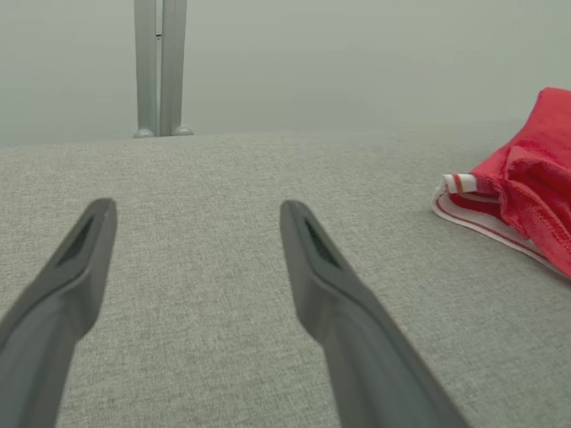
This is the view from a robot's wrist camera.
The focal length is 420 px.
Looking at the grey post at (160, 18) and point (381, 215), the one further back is the grey post at (160, 18).
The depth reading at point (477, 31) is 866 millimetres.
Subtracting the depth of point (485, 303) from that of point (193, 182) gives 49 millimetres.
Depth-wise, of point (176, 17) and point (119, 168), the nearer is point (119, 168).
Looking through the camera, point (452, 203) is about 340 millimetres away.
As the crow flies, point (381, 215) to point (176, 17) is 480 millimetres.
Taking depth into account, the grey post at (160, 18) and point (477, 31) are 616 millimetres apart.
